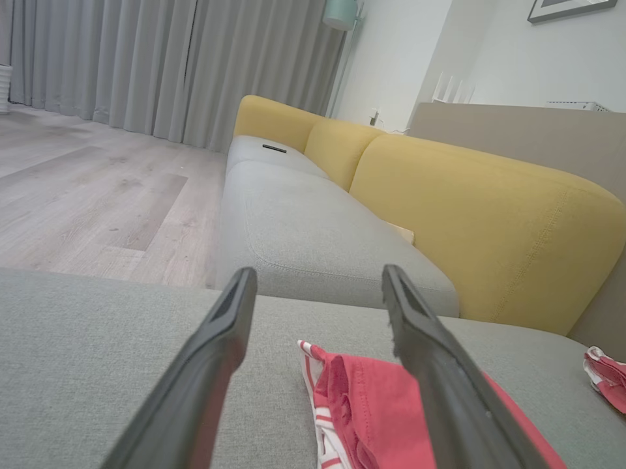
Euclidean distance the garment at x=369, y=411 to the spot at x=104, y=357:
22.1 cm
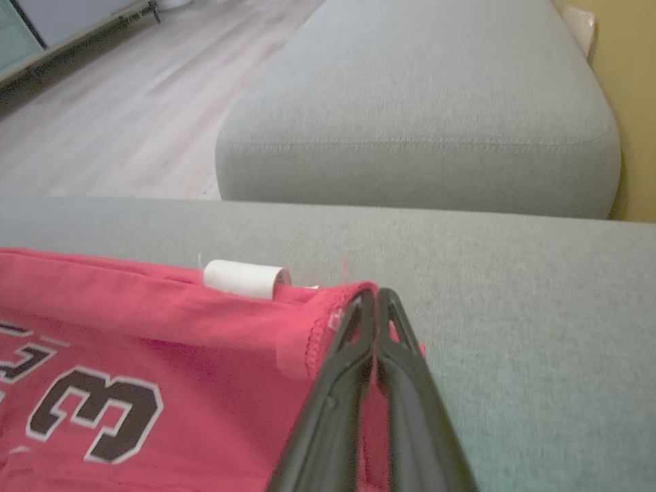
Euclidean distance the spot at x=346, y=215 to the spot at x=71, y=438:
22.8 cm
